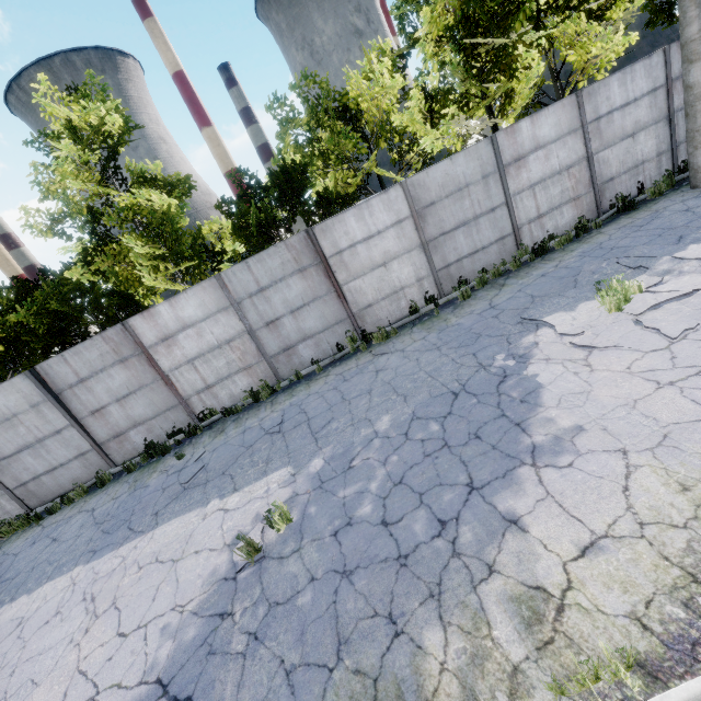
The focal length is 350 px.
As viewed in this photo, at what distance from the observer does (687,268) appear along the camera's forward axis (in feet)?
22.4

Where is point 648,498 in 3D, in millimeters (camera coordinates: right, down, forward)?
(3079, 1531, 3615)

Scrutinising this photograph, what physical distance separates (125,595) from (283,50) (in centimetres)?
9365

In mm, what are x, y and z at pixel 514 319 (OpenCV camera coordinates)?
(3778, -720, 8086)

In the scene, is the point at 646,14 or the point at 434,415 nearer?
the point at 434,415

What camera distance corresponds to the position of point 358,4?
211ft

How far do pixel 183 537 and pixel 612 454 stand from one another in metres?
6.98

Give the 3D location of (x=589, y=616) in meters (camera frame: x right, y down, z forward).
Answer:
(2.07, 2.29, 3.03)

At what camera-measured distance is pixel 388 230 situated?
10.1m

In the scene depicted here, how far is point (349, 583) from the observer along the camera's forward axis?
425 cm

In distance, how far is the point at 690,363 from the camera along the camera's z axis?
4.86 metres

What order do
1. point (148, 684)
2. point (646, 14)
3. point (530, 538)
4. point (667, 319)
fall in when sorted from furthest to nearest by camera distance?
point (646, 14), point (667, 319), point (148, 684), point (530, 538)

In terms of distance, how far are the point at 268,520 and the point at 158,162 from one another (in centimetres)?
1280

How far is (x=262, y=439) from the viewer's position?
8391 mm

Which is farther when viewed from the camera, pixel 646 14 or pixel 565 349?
pixel 646 14

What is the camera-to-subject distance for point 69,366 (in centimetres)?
996

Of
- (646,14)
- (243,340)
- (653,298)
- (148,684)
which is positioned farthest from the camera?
(646,14)

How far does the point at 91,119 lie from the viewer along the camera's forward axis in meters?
10.2

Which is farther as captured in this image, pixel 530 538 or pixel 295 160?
pixel 295 160

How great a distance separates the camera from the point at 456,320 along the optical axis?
941cm

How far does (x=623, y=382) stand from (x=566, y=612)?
3384 mm

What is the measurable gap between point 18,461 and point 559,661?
45.1ft

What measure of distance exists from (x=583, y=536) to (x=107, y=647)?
6.47 meters
